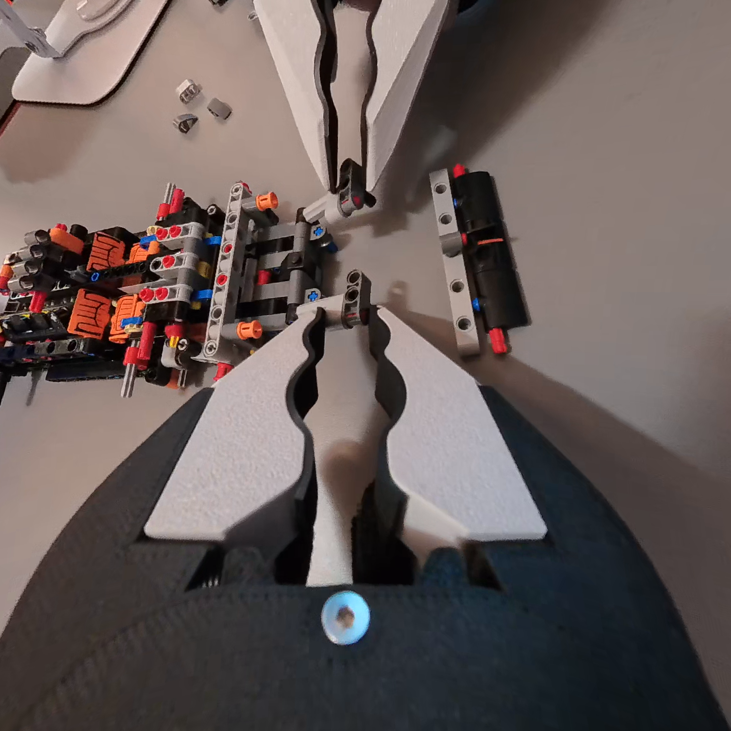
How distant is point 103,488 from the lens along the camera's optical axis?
2.72 inches

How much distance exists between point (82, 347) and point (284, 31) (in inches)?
6.43

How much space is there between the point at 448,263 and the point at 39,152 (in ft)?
1.21

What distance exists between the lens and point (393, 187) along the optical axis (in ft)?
0.60

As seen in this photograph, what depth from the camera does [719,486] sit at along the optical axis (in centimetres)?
12.0

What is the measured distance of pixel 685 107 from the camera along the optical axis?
0.15 metres

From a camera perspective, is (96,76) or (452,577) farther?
(96,76)

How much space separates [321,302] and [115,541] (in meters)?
0.11

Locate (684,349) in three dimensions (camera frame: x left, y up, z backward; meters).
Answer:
(-0.105, 0.006, -0.132)

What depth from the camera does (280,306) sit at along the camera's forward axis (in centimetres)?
17.4

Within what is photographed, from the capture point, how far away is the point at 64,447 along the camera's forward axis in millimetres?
208

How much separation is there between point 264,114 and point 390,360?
0.21 meters

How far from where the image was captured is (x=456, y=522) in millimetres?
66

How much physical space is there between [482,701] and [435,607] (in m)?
0.01

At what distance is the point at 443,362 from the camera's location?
0.339ft

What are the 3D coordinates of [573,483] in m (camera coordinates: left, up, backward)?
(-0.038, -0.021, -0.074)

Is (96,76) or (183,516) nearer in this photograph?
(183,516)

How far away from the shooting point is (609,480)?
12.9 cm

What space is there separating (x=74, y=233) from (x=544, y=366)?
0.23 metres

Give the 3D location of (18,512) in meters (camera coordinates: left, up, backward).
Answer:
(0.190, -0.080, -0.205)
